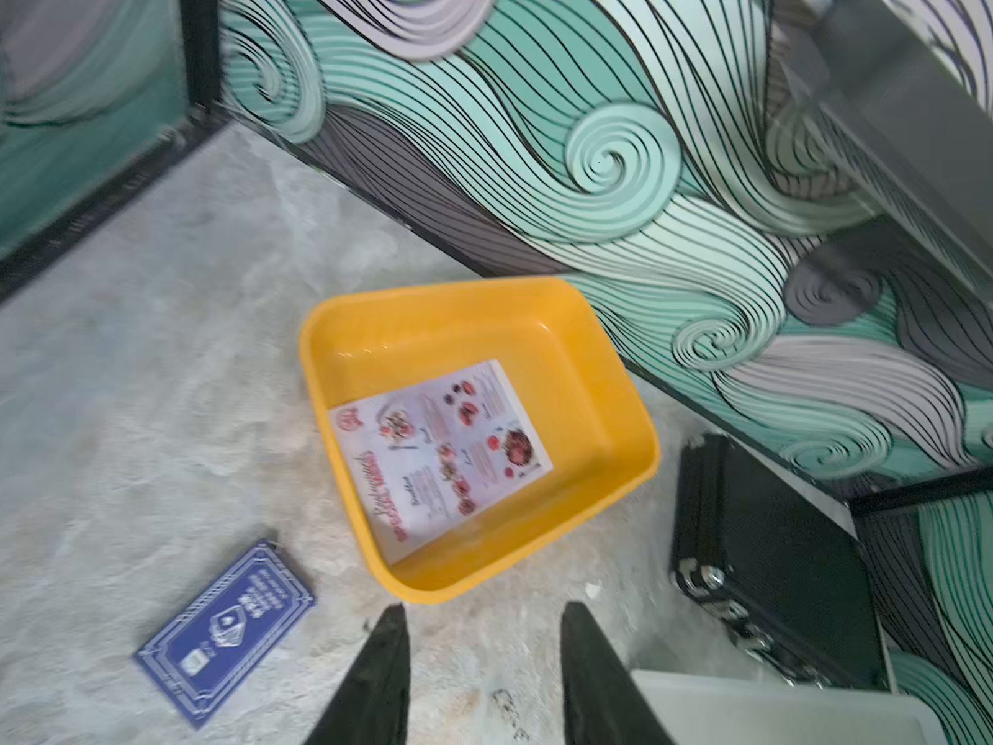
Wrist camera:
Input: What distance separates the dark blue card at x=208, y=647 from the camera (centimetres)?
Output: Approx. 27.5 cm.
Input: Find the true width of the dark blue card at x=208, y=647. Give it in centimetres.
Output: Approx. 5.8 cm.
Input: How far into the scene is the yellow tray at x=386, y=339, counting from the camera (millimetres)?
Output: Approx. 441 mm.
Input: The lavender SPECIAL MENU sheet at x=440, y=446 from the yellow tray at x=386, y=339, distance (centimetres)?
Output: Approx. 11.9 cm.
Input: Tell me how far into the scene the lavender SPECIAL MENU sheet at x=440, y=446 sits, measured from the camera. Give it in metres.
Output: Approx. 0.427 m.
